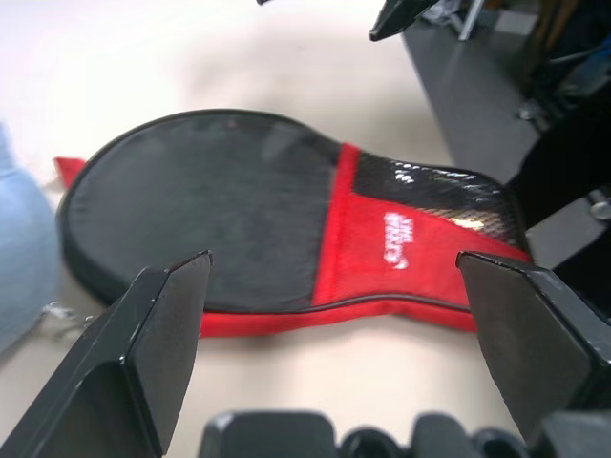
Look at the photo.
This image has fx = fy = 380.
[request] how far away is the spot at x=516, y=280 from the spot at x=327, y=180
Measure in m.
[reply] 0.157
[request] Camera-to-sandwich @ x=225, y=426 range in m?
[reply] not in this picture
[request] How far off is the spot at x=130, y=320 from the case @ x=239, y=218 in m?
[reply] 0.136
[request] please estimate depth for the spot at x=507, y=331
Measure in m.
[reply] 0.080
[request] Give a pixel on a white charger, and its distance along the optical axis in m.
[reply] not in this picture
